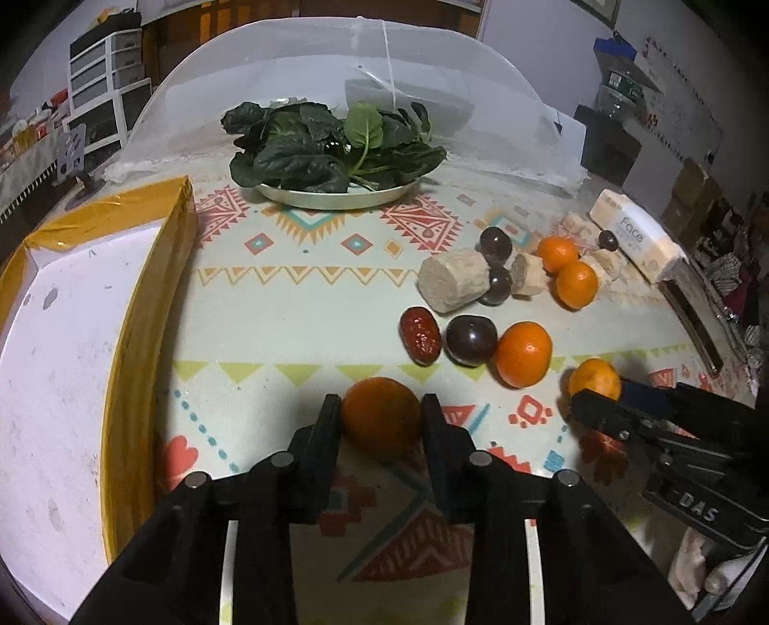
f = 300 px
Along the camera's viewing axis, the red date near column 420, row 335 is 14.3 centimetres out.
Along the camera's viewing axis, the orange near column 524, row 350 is 12.9 centimetres out.
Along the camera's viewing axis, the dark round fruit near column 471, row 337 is 14.2 centimetres out.
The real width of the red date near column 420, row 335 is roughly 1.9 centimetres.
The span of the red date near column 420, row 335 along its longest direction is 3.0 centimetres.
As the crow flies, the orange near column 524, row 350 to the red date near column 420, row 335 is 5.2 centimetres.
